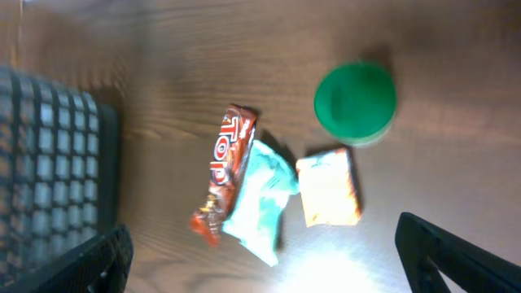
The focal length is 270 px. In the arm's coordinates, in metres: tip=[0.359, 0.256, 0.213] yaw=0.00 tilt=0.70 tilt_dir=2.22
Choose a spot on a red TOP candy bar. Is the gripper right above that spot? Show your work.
Red TOP candy bar: at (229, 166)
Going straight down, the gripper lands at: (347, 199)
Offset right in the image ≈ -0.144 m
Offset up in the image ≈ 0.035 m
Image right, in the arm's axes = (cos(yaw), sin(yaw)) = (cos(0.00), sin(0.00)) = (1.000, 0.000)
Image up, in the arm's axes = (-sin(yaw), cos(yaw)) = (0.000, 1.000)
Move = offset right × image right + offset up × image up = -0.144 × (1.000, 0.000) + 0.035 × (0.000, 1.000) = (-0.144, 0.035) m
Goal = tip + move = (0.359, 0.256) + (-0.144, 0.035) = (0.215, 0.291) m
Length of the move = √((-0.144)² + 0.035²) = 0.148 m
Lined up (within 0.02 m)? 0.148 ≥ 0.02, so no
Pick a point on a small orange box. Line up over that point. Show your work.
Small orange box: at (327, 187)
Going straight down, the gripper lands at: (347, 199)
Offset right in the image ≈ -0.019 m
Offset up in the image ≈ 0.011 m
Image right, in the arm's axes = (cos(yaw), sin(yaw)) = (cos(0.00), sin(0.00)) = (1.000, 0.000)
Image up, in the arm's axes = (-sin(yaw), cos(yaw)) = (0.000, 1.000)
Move = offset right × image right + offset up × image up = -0.019 × (1.000, 0.000) + 0.011 × (0.000, 1.000) = (-0.019, 0.011) m
Goal = tip + move = (0.359, 0.256) + (-0.019, 0.011) = (0.340, 0.267) m
Length of the move = √((-0.019)² + 0.011²) = 0.022 m
Lined up already (within 0.02 m)? 0.022 ≥ 0.02, so no
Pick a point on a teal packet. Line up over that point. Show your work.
Teal packet: at (260, 195)
Going straight down, the gripper lands at: (347, 199)
Offset right in the image ≈ -0.087 m
Offset up in the image ≈ 0.001 m
Image right, in the arm's axes = (cos(yaw), sin(yaw)) = (cos(0.00), sin(0.00)) = (1.000, 0.000)
Image up, in the arm's axes = (-sin(yaw), cos(yaw)) = (0.000, 1.000)
Move = offset right × image right + offset up × image up = -0.087 × (1.000, 0.000) + 0.001 × (0.000, 1.000) = (-0.087, 0.001) m
Goal = tip + move = (0.359, 0.256) + (-0.087, 0.001) = (0.272, 0.257) m
Length of the move = √((-0.087)² + 0.001²) = 0.087 m
Lined up already (within 0.02 m)? 0.087 ≥ 0.02, so no
